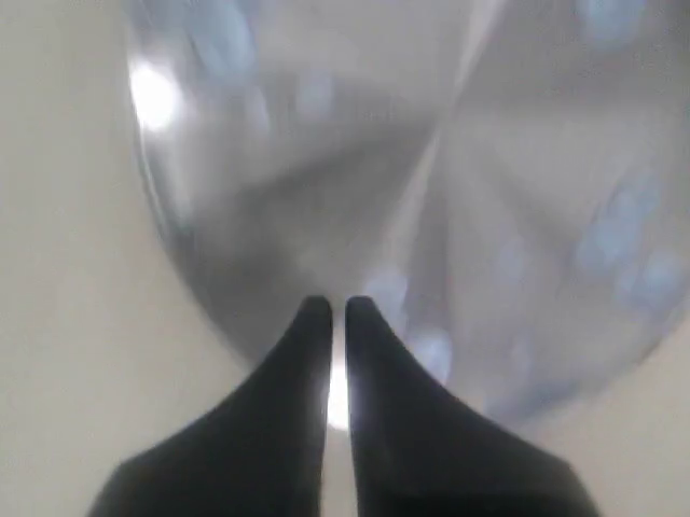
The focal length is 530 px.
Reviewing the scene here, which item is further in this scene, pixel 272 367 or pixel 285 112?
pixel 285 112

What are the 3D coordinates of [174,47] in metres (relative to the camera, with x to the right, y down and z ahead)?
(-0.055, -0.061, 0.174)

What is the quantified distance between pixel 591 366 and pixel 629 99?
0.092 meters

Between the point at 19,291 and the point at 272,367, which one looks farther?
the point at 19,291

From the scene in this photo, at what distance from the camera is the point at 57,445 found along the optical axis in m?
0.196

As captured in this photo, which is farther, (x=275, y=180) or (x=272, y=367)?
(x=275, y=180)

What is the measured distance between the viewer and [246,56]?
0.570ft

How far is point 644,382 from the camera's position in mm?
191

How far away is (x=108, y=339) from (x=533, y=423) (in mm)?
155

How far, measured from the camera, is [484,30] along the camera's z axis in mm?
171

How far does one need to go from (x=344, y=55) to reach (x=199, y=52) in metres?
0.047

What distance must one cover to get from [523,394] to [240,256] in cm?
11.2

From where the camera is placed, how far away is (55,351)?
0.627 ft

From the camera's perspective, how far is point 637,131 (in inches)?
6.93

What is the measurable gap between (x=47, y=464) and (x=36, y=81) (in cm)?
13.7

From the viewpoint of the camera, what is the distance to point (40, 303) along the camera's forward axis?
7.40 inches

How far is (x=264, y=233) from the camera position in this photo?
0.601 ft

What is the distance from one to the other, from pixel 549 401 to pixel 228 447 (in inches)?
6.26

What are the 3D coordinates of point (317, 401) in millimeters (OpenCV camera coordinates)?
(-5, 32, 101)

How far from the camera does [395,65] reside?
173 mm

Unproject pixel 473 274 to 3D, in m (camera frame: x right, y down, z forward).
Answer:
(0.046, 0.014, 0.185)
